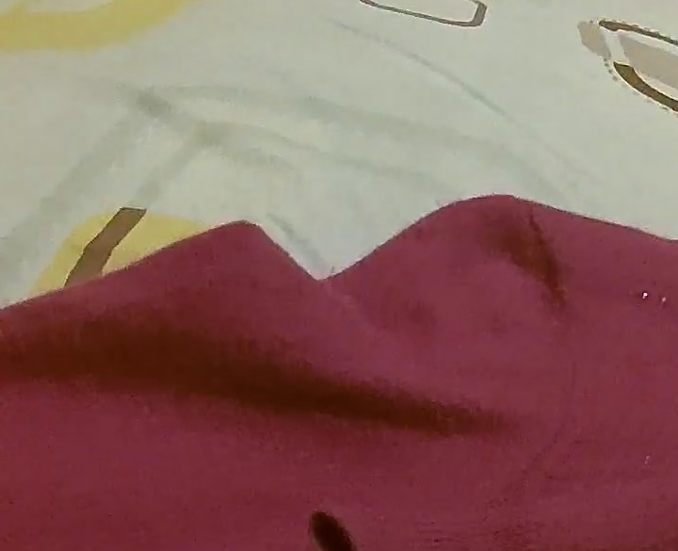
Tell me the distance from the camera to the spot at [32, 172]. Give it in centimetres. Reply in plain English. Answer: That's 26.4 centimetres.
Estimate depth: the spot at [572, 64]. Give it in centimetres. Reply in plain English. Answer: 41.6 centimetres.
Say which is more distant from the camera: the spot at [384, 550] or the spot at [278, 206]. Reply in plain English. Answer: The spot at [278, 206] is the farther one.
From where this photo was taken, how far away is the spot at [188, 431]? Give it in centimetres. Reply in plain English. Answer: Somewhere near 15.4 centimetres.
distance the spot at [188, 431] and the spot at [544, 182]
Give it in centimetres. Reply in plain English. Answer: Estimated: 21.2 centimetres.
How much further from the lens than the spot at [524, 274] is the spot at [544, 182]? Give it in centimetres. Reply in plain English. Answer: The spot at [544, 182] sits 7.5 centimetres further back.
